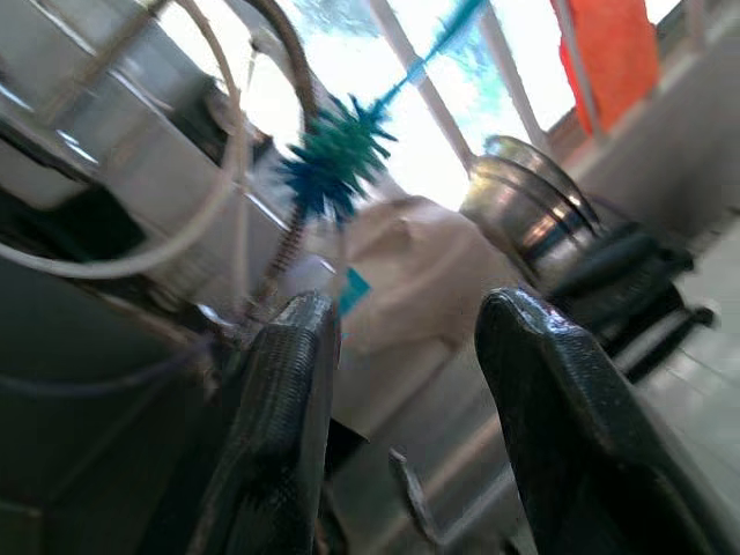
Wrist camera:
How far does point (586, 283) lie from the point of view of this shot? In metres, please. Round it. 0.36
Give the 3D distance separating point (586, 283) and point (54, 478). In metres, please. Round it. 0.51
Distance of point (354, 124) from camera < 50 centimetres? Yes.
